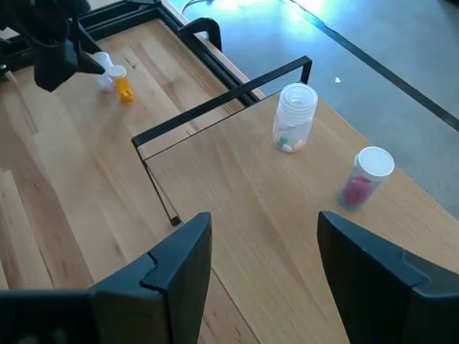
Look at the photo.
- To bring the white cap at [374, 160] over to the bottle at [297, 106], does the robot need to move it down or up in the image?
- Up.
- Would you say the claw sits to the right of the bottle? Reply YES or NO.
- NO.
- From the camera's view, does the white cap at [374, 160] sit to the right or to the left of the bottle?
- Right.
